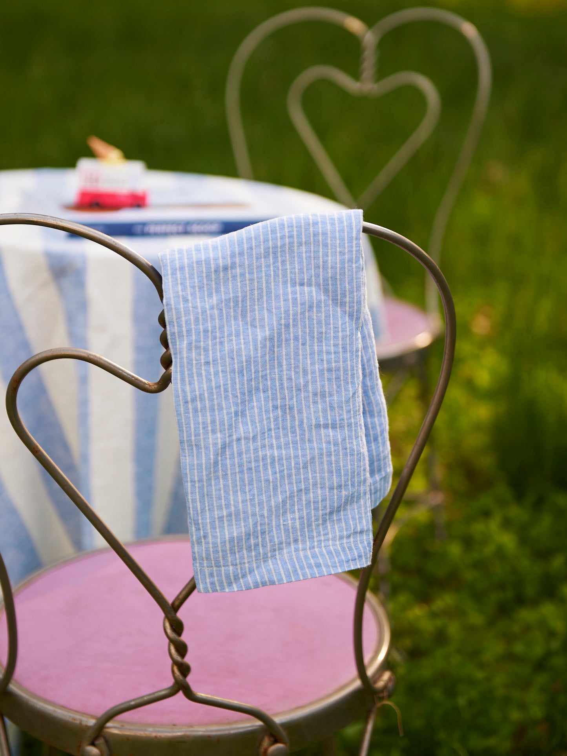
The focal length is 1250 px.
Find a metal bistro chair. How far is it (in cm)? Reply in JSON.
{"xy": [399, 314], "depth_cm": 198.0}
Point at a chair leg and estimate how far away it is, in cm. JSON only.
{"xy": [432, 462], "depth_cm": 197.1}
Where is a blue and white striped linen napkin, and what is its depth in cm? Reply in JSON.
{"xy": [278, 400], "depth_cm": 99.1}
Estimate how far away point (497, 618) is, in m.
1.817
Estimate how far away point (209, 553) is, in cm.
99.2
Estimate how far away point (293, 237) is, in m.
0.965
